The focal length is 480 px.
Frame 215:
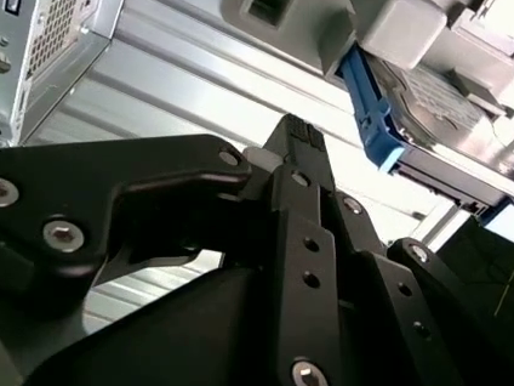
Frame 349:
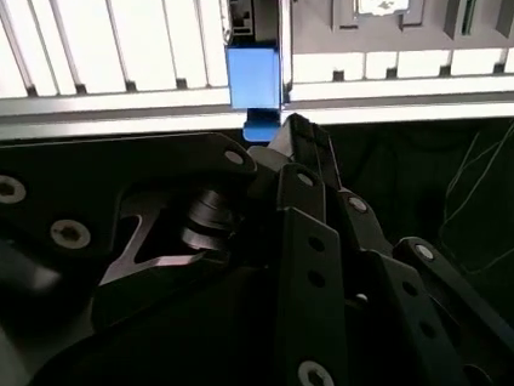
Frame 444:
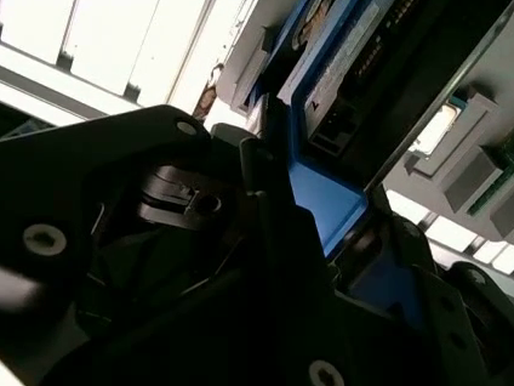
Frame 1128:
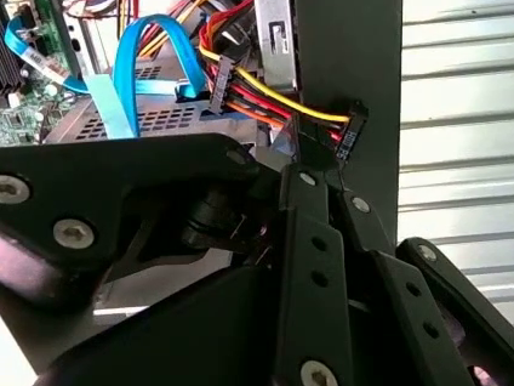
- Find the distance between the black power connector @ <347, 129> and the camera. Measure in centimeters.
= 16.3
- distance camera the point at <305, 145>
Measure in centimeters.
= 14.8
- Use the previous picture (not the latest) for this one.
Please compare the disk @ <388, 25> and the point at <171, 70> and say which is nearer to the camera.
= disk @ <388, 25>
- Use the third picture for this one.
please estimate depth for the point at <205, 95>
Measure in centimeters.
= 27.4
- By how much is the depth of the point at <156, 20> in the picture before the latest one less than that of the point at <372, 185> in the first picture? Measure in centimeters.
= 17.2
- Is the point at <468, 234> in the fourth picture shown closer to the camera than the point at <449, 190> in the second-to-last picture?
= no
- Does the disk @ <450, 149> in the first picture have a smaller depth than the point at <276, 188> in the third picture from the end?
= no
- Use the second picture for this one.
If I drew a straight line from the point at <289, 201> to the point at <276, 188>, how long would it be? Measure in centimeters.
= 1.2
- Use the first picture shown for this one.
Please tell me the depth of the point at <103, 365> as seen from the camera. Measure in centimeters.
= 6.2
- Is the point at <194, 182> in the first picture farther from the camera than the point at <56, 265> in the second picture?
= yes
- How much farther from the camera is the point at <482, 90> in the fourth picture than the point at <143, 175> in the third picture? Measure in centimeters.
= 24.9
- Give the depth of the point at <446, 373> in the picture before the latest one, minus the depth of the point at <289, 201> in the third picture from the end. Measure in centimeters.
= -3.2
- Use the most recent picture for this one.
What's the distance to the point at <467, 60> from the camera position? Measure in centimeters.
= 34.0
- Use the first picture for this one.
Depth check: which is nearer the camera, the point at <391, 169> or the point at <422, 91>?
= point at <391, 169>
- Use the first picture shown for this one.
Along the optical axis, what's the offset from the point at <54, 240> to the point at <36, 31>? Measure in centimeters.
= 10.9
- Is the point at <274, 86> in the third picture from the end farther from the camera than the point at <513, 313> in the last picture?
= no
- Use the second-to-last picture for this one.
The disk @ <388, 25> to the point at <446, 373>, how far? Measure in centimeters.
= 8.2
